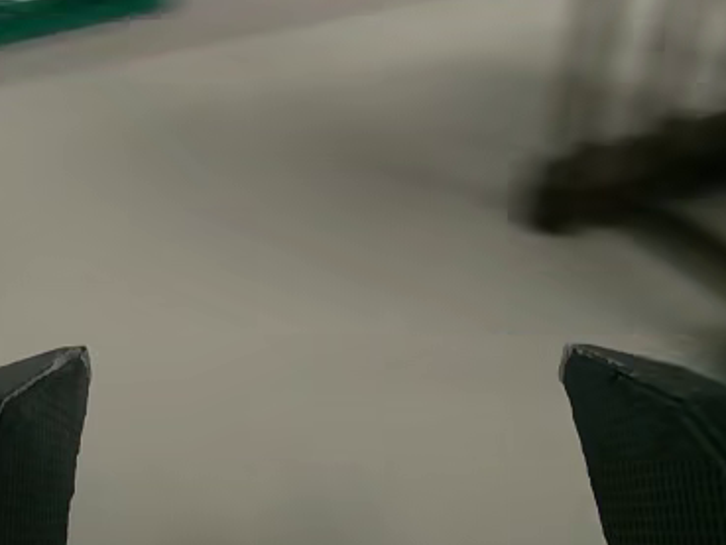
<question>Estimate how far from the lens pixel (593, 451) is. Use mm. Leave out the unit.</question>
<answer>98</answer>
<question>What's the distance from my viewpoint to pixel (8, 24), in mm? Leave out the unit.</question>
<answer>447</answer>
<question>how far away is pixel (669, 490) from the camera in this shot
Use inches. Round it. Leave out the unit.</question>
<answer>3</answer>
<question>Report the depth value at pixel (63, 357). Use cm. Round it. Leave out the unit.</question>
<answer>9</answer>
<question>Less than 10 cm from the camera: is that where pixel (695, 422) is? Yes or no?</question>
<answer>yes</answer>
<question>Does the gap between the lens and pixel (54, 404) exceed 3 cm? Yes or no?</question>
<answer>yes</answer>
